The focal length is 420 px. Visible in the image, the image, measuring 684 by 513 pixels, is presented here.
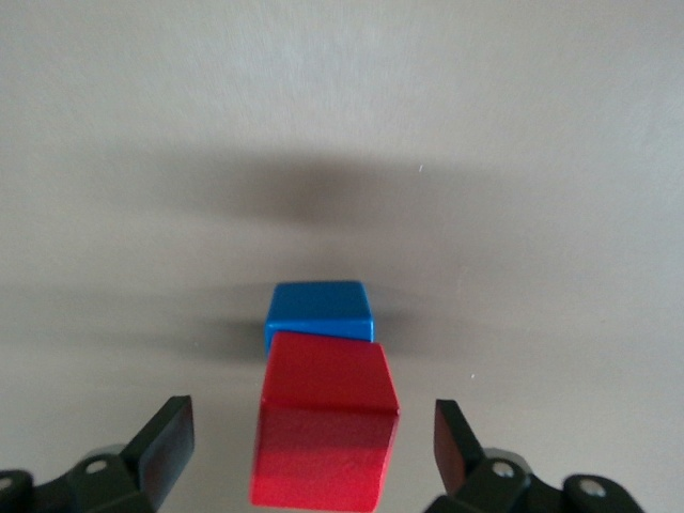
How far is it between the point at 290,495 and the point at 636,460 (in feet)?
0.884

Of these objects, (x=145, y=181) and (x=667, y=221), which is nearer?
(x=145, y=181)

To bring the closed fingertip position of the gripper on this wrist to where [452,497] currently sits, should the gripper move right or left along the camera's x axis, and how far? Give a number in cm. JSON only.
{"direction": "right", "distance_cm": 3.4}

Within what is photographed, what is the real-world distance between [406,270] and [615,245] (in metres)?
0.121

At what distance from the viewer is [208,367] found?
24.2 centimetres

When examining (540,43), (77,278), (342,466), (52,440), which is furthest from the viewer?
(52,440)

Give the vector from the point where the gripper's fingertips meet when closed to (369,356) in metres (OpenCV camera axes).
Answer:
(0.021, -0.018, 0.013)

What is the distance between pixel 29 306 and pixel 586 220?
31.1cm

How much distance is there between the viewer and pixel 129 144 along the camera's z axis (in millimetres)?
201

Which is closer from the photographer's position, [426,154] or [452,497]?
[452,497]

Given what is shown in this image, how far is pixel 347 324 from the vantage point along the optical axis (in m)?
0.190

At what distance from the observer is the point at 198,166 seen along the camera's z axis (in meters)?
0.207

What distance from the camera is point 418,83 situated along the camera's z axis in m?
0.202

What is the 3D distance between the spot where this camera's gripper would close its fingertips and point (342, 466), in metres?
0.025

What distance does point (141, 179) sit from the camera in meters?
0.207

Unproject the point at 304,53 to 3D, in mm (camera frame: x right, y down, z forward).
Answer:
(-19, -96, 194)

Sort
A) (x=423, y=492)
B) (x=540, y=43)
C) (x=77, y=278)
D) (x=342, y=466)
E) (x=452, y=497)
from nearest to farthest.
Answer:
(x=452, y=497), (x=342, y=466), (x=540, y=43), (x=77, y=278), (x=423, y=492)

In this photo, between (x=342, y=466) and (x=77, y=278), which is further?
(x=77, y=278)

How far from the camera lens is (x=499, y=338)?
249 mm

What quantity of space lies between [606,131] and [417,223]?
11.0 cm

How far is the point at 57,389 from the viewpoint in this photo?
0.240m

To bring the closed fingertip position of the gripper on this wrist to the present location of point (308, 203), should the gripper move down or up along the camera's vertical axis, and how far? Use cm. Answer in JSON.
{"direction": "up", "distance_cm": 8.8}

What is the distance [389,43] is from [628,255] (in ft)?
0.593

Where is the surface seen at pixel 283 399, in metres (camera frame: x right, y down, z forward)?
(-0.021, 0.048, 0.141)

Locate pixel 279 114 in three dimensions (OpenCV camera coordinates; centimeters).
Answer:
(-3.2, -7.0, 20.2)

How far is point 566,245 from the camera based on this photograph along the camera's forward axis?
0.233 metres
